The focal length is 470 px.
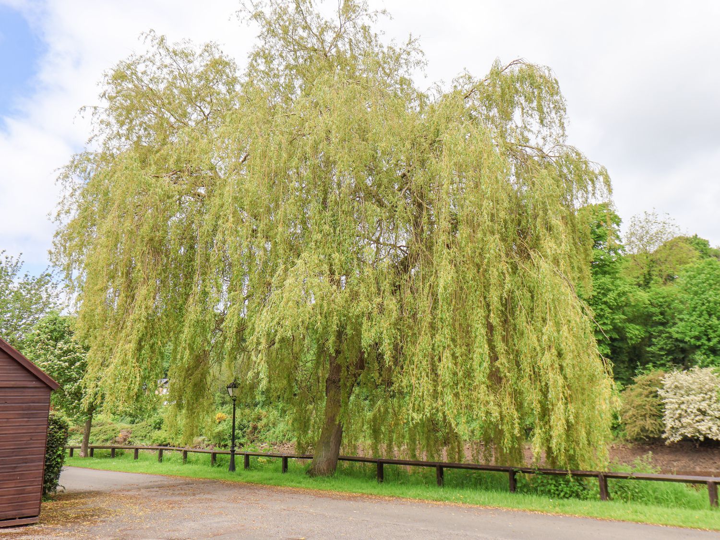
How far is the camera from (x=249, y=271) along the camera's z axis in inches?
399

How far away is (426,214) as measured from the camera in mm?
10289

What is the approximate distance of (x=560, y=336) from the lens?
8.72 metres

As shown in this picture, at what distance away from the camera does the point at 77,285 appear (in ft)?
34.5

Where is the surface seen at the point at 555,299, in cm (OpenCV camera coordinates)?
(375, 57, 906)

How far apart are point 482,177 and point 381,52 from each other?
567 cm

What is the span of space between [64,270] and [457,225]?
9.02 m

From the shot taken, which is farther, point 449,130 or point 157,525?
point 449,130

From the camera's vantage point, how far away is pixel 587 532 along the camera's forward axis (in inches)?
272

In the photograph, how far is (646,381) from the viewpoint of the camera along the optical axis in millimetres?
19422

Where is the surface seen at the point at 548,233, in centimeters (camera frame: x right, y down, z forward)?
(390, -77, 980)

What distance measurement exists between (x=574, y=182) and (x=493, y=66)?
330 cm

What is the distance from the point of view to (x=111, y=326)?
10117 mm

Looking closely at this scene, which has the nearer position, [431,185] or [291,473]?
[431,185]

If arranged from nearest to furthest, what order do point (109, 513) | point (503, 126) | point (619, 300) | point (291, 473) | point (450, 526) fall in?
point (450, 526) → point (109, 513) → point (503, 126) → point (291, 473) → point (619, 300)

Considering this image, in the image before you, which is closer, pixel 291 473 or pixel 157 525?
pixel 157 525

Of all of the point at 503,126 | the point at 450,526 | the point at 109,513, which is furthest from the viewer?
the point at 503,126

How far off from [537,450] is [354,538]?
4.07 m

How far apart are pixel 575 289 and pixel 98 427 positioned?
2710 cm

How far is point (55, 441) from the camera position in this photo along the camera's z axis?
34.6 ft

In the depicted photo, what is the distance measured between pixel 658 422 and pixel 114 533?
63.7 ft

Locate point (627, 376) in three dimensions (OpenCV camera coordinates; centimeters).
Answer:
(1328, 526, 2347)

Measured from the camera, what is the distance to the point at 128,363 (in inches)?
376
